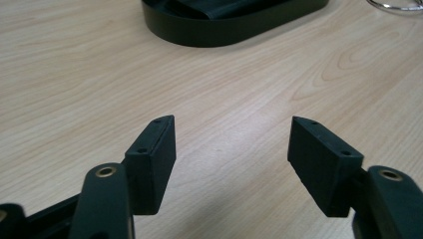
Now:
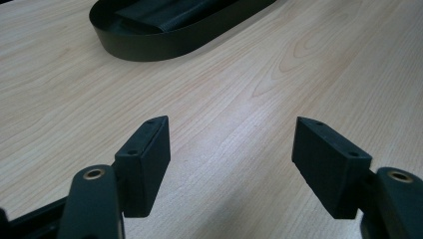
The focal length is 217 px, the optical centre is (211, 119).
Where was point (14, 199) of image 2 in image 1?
[50, 156]
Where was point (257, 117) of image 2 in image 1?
hidden
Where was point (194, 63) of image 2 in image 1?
[235, 55]
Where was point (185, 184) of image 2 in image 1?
[216, 174]
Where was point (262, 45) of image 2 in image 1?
[306, 50]
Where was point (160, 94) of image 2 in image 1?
[198, 80]
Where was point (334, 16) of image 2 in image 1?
[384, 33]
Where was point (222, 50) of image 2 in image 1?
[265, 48]
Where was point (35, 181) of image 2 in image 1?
[70, 143]
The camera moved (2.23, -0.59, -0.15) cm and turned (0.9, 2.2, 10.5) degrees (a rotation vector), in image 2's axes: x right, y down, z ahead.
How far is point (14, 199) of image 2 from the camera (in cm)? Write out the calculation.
In image 1: (50, 156)
Lens distortion: small
Corrected for the turn = (50, 156) rotated by (-0.9, -2.2, -10.5) degrees = (46, 191)
Shift in x = 46 - 14 = 32 px
Pixels from centre = 46 - 211 = -165 px
Depth = (focal length · move right - pixels from centre · move ahead) / shift = (217 · 2.23 - (-165) · (-0.15)) / 32 = (483.91 - 24.75) / 32 = 459.16 / 32 = 14.3 cm
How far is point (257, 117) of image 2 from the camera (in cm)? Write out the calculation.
In image 1: hidden, so can't triangulate
Depth ≈ 17.9 cm
